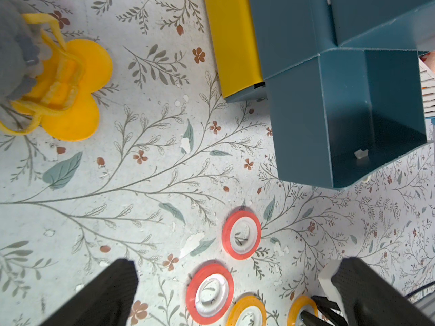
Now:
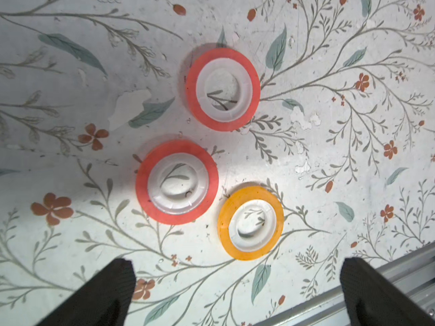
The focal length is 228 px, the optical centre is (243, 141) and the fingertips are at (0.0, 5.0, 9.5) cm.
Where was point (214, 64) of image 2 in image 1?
[239, 219]
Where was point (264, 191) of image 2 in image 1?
[256, 300]
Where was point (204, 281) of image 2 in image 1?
out of view
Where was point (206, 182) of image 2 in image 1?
[226, 293]
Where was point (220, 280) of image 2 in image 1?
out of view
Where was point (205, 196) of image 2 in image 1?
[224, 303]
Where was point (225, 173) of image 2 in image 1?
[235, 286]
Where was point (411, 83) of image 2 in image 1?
[336, 227]
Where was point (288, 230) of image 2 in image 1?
out of view
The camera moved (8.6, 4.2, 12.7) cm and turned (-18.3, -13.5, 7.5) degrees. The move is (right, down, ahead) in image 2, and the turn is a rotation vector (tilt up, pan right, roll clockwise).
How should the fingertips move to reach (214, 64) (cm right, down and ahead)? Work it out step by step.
Same point in image 1: (239, 219)
Lens distortion: small
With the camera's turn undone = (239, 219) rotated by (18.3, 13.5, -7.5) degrees = (298, 141)
Shift in x = 298 - 214 = 84 px
Pixels from centre = 298 - 243 = 55 px
Depth = (focal length * move right - pixels from centre * move ahead) / shift = (228 * 8.6 - 55 * 12.7) / 84 = (1960.8 - 698.5) / 84 = 1262.3 / 84 = 15.0 cm
Right of the camera ≈ -1.9 cm
Down from the camera ≈ -4.8 cm
Offset = (right, down, depth) - fingertips = (-1.9, -4.8, 15.0) - (0.0, 5.0, 9.5) = (-1.9, -9.8, 5.5) cm
Between the fingers? no
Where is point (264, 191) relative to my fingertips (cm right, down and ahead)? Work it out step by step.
Same point in image 1: (256, 300)
Lens distortion: small
With the camera's turn undone = (256, 300) rotated by (18.3, 13.5, -7.5) degrees = (320, 208)
Shift in x = 320 - 264 = 56 px
Pixels from centre = 320 - 243 = 77 px
Depth = (focal length * move right - pixels from centre * move ahead) / shift = (228 * 8.6 - 77 * 12.7) / 56 = (1960.8 - 977.9) / 56 = 982.9 / 56 = 17.6 cm
Right of the camera = (x - centre x) * depth / focal length = (264 - 243) * 17.6 / 228 = 1.6 cm
Down from the camera = (y - centre y) * depth / focal length = (191 - 141) * 17.6 / 228 = 3.9 cm
Offset = (right, down, depth) - fingertips = (1.6, 3.9, 17.6) - (0.0, 5.0, 9.5) = (1.6, -1.1, 8.1) cm
Between the fingers? no
